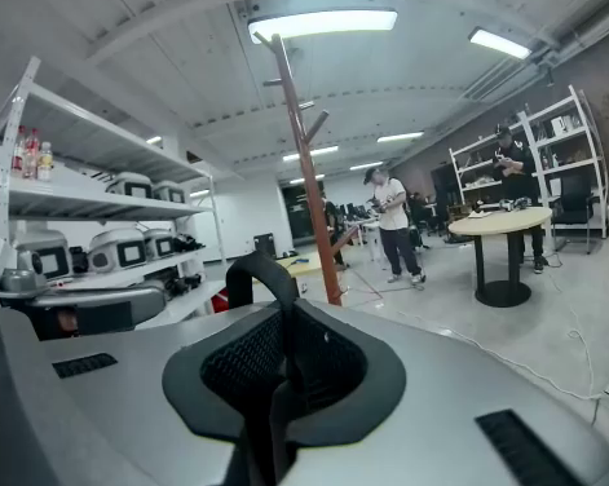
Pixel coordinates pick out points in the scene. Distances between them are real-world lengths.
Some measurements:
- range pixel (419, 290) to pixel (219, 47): 341 cm
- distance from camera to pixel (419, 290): 223 cm
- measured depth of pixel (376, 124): 365 cm
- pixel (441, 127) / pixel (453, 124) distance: 35 cm
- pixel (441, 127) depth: 381 cm
